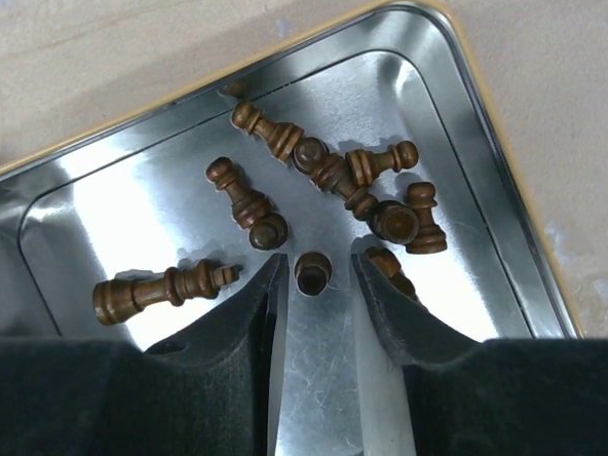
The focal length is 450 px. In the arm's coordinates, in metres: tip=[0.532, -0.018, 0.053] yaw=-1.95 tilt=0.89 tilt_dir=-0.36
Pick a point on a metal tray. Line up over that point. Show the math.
Metal tray: at (105, 209)
Where the gripper would land: (320, 255)
Gap right in the picture ≈ -0.090 m
Gap up in the picture ≈ 0.017 m
Picture right, in the arm's axes = (cos(yaw), sin(yaw)) = (cos(-1.95), sin(-1.95)) = (-0.370, -0.929)
Picture up, in the arm's axes = (-sin(yaw), cos(yaw)) = (0.929, -0.370)
Move = gap right * picture right + gap up * picture up = -0.090 * (-0.370, -0.929) + 0.017 * (0.929, -0.370) = (0.049, 0.077) m
New position = tip + move = (0.532, -0.018) + (0.049, 0.077) = (0.581, 0.059) m
Length of the move = sqrt(0.049^2 + 0.077^2) = 0.091 m
Lined up already (within 0.02 m)? 0.091 >= 0.02, so no
